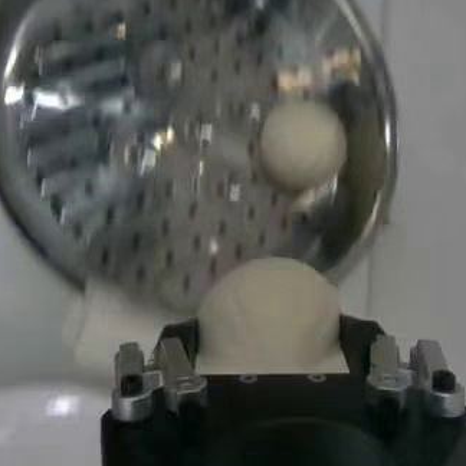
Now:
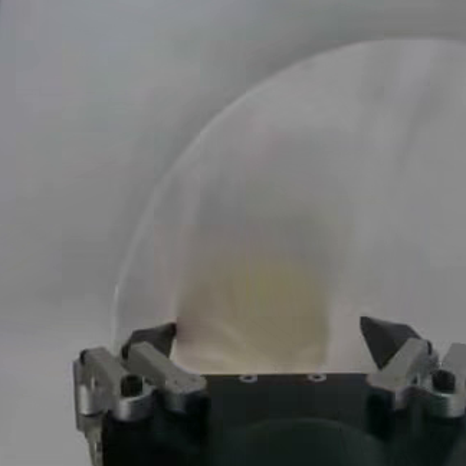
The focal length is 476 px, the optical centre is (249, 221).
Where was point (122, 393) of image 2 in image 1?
on the gripper
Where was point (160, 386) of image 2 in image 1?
on the gripper
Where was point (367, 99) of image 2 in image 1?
out of view
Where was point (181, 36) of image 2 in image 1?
out of view
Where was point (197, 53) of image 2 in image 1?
out of view
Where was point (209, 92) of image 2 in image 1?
out of view
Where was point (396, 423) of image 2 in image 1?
on the gripper
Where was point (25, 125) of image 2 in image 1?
out of view
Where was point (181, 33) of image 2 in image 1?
out of view
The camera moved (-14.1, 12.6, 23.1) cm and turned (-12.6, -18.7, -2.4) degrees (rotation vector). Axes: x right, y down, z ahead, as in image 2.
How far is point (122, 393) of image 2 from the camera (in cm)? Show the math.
In image 1: it moves with the camera, so can't triangulate
Depth ≈ 14.8 cm
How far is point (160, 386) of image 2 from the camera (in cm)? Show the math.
In image 1: it moves with the camera, so can't triangulate
Depth ≈ 15.4 cm
